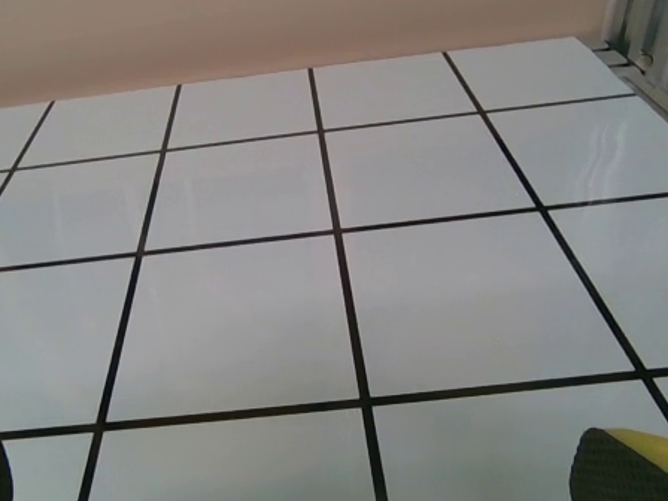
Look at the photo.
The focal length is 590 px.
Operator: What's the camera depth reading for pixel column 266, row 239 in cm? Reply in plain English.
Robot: The depth of pixel column 266, row 239 is 29.5 centimetres.
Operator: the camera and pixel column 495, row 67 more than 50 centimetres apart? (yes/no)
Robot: no
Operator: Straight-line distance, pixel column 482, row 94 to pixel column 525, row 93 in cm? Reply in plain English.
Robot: Pixel column 525, row 93 lies at a distance from pixel column 482, row 94 of about 2.7 centimetres.
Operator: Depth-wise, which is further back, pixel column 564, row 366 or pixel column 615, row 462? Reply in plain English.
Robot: Seen from the camera, of pixel column 564, row 366 and pixel column 615, row 462 the further one is pixel column 564, row 366.
